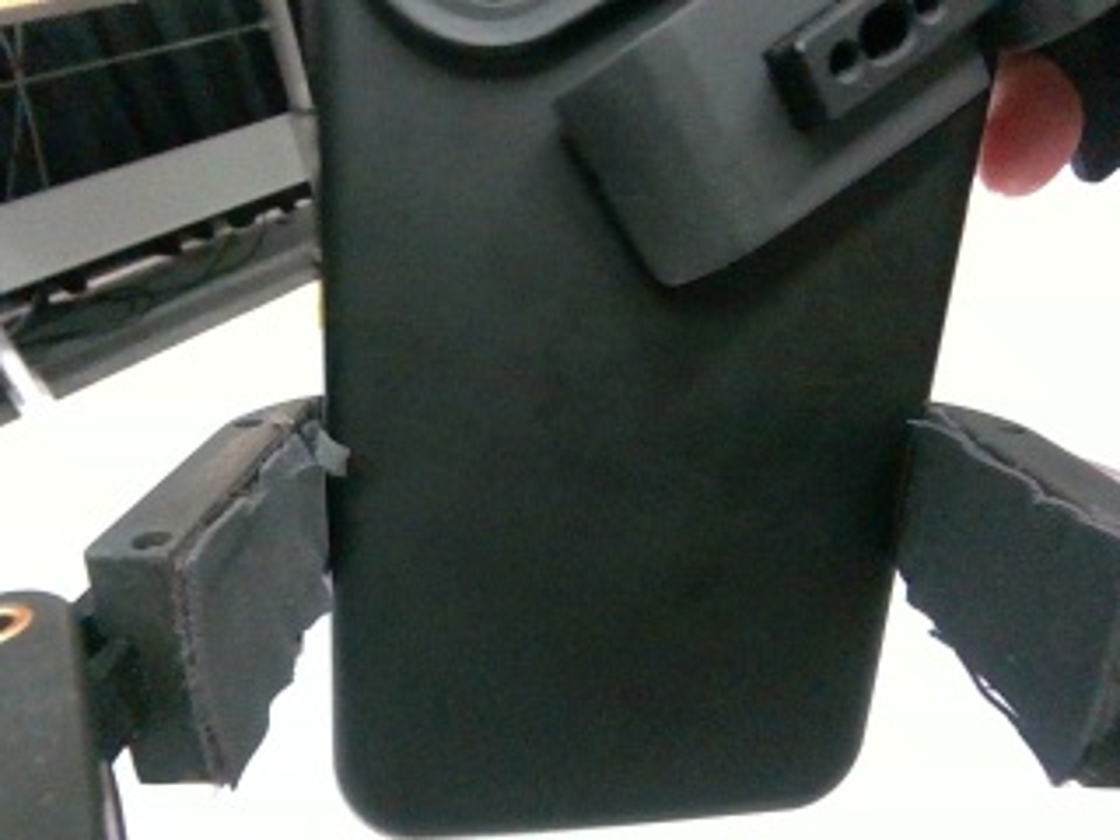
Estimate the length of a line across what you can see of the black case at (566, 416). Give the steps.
Actual span ≈ 6.7 cm
Endpoints: (330, 416), (918, 416)
Span in pixels = 918 − 330 = 588 px
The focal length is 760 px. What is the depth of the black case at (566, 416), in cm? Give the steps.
Depth = focal length × actual span / span in pixels = 760 × 6.7 / 588 = 8.7 cm
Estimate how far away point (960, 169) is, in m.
0.090
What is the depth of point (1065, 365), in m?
0.352
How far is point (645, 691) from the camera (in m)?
0.089
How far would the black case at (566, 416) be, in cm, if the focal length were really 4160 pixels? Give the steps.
Depth = focal length × actual span / span in pixels = 4160 × 6.7 / 588 = 47.4 cm
